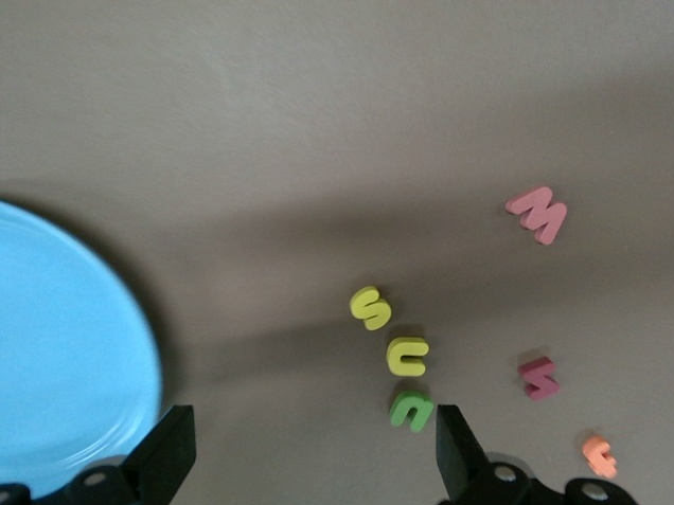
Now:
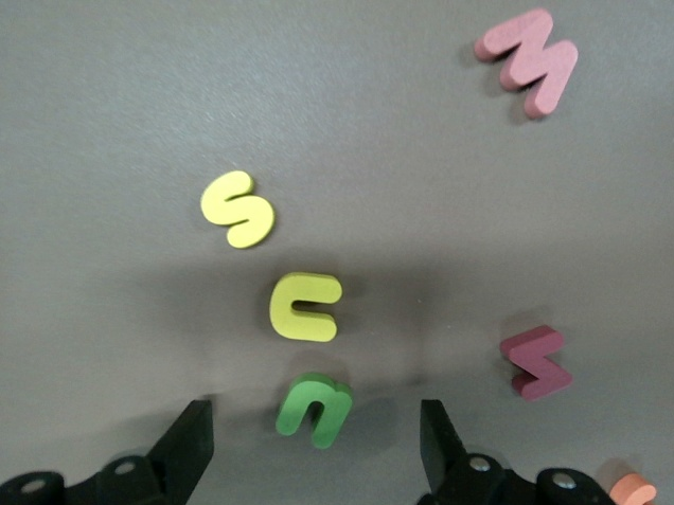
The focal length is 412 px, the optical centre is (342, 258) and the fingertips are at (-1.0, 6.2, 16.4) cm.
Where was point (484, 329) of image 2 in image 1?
[508, 360]
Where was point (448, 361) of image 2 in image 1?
[487, 379]
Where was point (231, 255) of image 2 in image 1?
[365, 331]
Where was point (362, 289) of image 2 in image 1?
[438, 343]
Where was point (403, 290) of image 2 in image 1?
[461, 343]
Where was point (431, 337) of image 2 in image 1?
[477, 367]
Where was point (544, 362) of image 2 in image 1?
[544, 379]
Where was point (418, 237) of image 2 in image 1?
[470, 313]
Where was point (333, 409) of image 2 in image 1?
[422, 411]
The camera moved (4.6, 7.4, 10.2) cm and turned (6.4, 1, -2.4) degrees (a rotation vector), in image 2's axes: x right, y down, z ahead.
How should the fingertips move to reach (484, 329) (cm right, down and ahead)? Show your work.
Same point in image 1: (508, 360)
Lens distortion: small
With the camera's turn undone = (508, 360) rotated by (-6.4, -1, 2.4) degrees = (500, 417)
Shift in y = 417 - 329 = 88 px
Pixels from centre = 417 - 258 = 159 px
Depth = (focal length * move down - pixels from centre * move ahead) / shift = (412 * 7.4 - 159 * 10.2) / 88 = (3048.8 - 1621.8) / 88 = 1427 / 88 = 16.2 cm
Right of the camera = (x - centre x) * depth / focal length = (484 - 342) * 16.2 / 412 = 5.6 cm
Down from the camera = (y - centre y) * depth / focal length = (329 - 258) * 16.2 / 412 = 2.8 cm
Offset = (right, down, depth) - fingertips = (5.6, 2.8, 16.2) - (-1.0, 6.2, 16.4) = (6.6, -3.4, -0.2) cm
Is that point where the fingertips would close? no
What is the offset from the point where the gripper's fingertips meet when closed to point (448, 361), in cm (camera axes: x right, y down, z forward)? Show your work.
Same point in image 1: (487, 379)
Lens distortion: small
With the camera's turn undone = (487, 379) rotated by (-6.4, -1, 2.4) degrees = (478, 436)
Shift in y = 436 - 361 = 75 px
Pixels from centre = 436 - 258 = 178 px
Depth = (focal length * move down - pixels from centre * move ahead) / shift = (412 * 7.4 - 178 * 10.2) / 75 = (3048.8 - 1815.6) / 75 = 1233.2 / 75 = 16.4 cm
Right of the camera = (x - centre x) * depth / focal length = (448 - 342) * 16.4 / 412 = 4.2 cm
Down from the camera = (y - centre y) * depth / focal length = (361 - 258) * 16.4 / 412 = 4.1 cm
Offset = (right, down, depth) - fingertips = (4.2, 4.1, 16.4) - (-1.0, 6.2, 16.4) = (5.2, -2.1, 0.0) cm
Is that point where the fingertips would close? no
